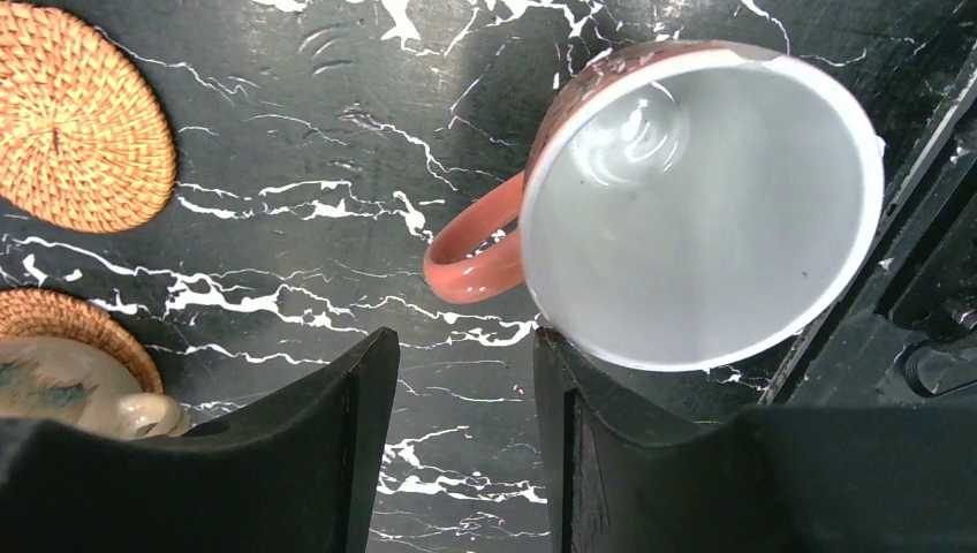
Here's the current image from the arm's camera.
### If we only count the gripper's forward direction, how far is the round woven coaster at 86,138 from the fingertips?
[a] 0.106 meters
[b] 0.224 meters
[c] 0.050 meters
a

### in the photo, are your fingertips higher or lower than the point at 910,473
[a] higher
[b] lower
a

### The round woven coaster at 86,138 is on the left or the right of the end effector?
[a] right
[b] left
b

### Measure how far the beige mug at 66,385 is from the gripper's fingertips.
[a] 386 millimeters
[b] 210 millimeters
b

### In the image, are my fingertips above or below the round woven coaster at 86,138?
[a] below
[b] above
a

